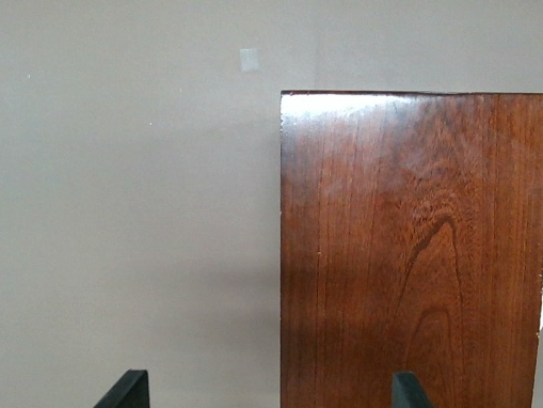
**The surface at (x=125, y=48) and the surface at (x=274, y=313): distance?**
43.6 cm

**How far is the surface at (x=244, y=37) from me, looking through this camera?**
58.9 cm

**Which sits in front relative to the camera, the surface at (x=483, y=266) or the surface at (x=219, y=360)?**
The surface at (x=483, y=266)

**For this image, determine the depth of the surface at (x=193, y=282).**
62.5 cm

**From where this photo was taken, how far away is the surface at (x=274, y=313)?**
61.9 cm

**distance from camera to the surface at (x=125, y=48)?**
60.3 cm

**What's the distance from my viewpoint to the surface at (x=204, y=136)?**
60.6 cm

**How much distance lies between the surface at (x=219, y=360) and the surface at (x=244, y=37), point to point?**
47.6 cm

